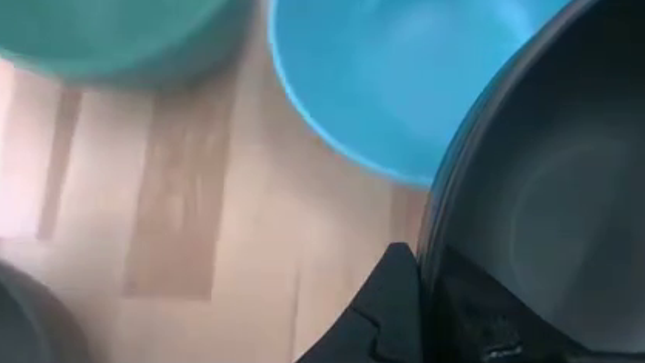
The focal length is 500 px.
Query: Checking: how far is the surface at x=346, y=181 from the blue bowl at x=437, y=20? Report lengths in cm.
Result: 10.4 cm
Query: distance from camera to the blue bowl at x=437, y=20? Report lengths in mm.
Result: 272 mm
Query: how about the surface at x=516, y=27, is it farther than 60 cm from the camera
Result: no
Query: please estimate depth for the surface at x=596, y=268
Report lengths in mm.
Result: 132 mm
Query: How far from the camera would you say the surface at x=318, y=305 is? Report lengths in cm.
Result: 24.3 cm
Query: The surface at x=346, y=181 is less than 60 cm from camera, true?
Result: yes
